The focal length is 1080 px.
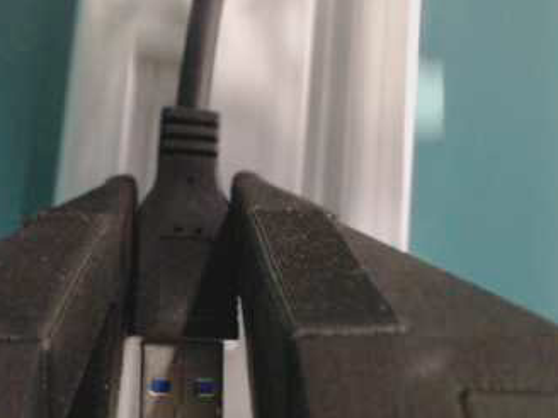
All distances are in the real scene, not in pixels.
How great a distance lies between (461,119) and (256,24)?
47 millimetres

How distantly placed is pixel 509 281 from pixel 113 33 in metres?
0.088

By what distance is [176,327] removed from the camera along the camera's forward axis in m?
0.150

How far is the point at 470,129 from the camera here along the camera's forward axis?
0.695 feet

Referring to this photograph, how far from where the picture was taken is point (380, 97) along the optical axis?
0.196m

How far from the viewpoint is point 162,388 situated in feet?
0.491

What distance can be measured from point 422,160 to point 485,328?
12.4 centimetres

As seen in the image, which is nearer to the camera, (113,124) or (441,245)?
(113,124)

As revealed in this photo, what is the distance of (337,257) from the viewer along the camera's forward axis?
108 millimetres

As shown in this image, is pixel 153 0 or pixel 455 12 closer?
pixel 153 0

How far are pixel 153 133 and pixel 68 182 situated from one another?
0.055ft

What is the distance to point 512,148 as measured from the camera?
0.696ft

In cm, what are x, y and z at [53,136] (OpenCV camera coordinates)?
(-4.3, -1.4, 20.4)

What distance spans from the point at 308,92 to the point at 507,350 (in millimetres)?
113

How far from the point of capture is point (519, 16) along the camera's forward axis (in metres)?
0.217

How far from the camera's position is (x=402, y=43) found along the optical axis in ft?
0.640

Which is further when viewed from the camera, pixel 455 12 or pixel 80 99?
pixel 455 12

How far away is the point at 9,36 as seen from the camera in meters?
0.206

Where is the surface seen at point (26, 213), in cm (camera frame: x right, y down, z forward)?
(-4.7, 0.1, 20.1)

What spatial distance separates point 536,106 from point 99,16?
8.8 centimetres

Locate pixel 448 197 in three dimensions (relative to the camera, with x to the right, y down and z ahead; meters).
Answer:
(0.032, -0.002, 0.209)
